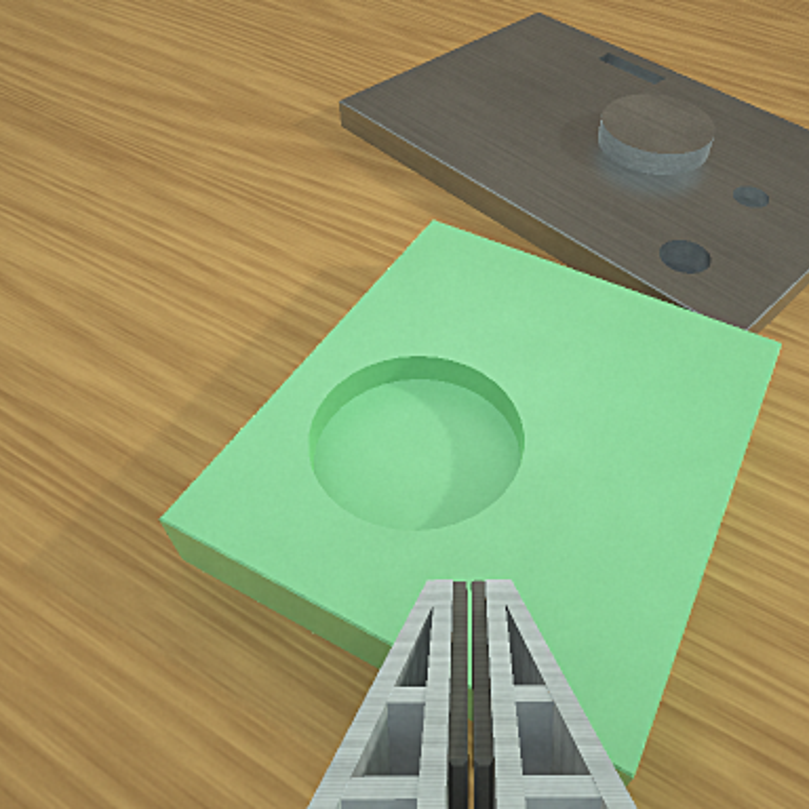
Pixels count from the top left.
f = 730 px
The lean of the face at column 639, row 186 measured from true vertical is 90°.
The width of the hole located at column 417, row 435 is 5.4cm.
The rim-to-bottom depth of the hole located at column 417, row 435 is 1.0cm.
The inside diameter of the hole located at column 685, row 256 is 1.7cm.
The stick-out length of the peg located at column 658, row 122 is 0.9cm.
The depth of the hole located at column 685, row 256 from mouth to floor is 1.0cm.
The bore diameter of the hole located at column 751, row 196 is 1.3cm.
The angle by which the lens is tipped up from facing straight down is 39°.
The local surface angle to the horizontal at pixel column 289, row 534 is 0°.
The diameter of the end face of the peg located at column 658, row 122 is 4.3cm.
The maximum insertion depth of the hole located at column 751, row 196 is 0.5cm.
